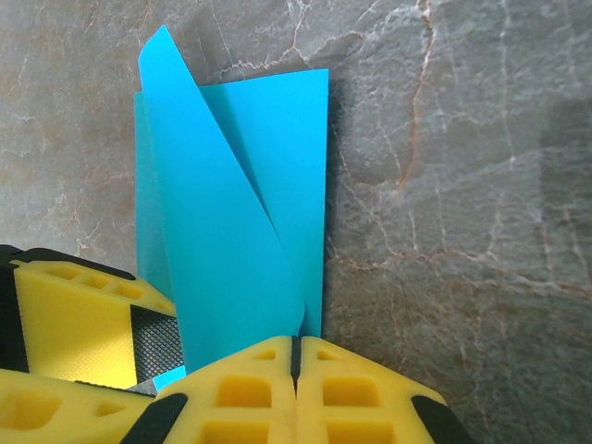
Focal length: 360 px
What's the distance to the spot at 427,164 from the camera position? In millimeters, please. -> The z-distance from the camera to the spot at 427,164 is 70 millimeters.
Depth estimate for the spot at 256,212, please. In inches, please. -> The camera sees the spot at 256,212 at a depth of 3.7 inches.
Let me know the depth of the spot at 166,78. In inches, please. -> The spot at 166,78 sits 4.1 inches from the camera.
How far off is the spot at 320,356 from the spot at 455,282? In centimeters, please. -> The 3D distance between the spot at 455,282 and the spot at 320,356 comes to 3.3 centimeters.
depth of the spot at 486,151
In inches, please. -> The z-distance from the camera to the spot at 486,151 is 2.5 inches.
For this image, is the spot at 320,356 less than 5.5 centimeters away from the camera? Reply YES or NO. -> NO
